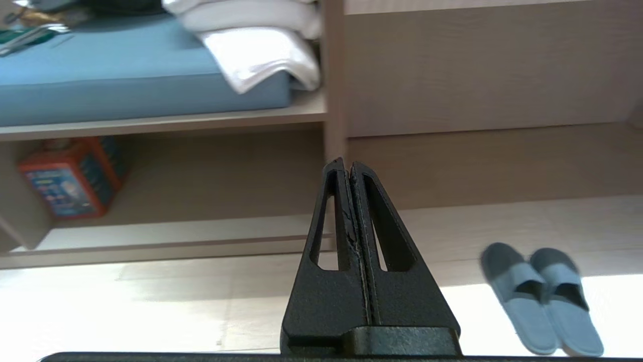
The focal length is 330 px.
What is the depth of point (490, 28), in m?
1.018
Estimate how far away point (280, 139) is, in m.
1.142
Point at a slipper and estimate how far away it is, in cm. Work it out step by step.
Pixel: (514, 279)
Edges: (504, 308), (545, 285)
Span in the image = sqrt((545 - 504)^2 + (308 - 285)^2) = 47 px
Physical span ≈ 10.3 cm
Depth = focal length * physical span / span in the image = 330 * 10.3 / 47 = 72.3 cm
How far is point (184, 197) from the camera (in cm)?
95.6
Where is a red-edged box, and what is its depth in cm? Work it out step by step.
Pixel: (63, 172)
Edges: (49, 150), (94, 217)
Span in the image = sqrt((94 - 49)^2 + (217 - 150)^2) = 81 px
Physical span ≈ 20.5 cm
Depth = focal length * physical span / span in the image = 330 * 20.5 / 81 = 83.5 cm
